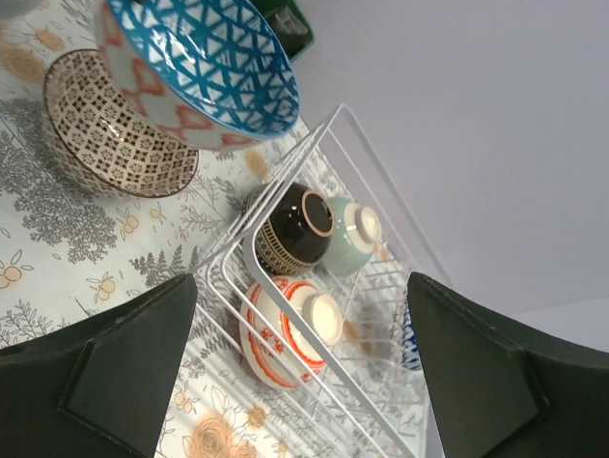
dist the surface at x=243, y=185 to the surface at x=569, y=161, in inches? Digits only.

19.1

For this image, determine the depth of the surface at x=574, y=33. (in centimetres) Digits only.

47.9

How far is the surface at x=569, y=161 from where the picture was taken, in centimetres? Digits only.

56.3

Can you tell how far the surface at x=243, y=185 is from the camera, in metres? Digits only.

0.449

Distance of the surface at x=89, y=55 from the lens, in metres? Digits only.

0.268

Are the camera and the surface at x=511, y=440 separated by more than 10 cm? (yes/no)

no

